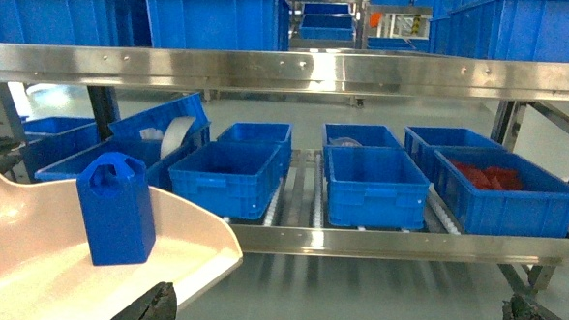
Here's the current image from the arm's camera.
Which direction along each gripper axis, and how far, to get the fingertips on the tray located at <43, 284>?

Left: 21.2 cm, down: 14.4 cm, forward: 13.8 cm.

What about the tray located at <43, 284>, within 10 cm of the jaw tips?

Nope.

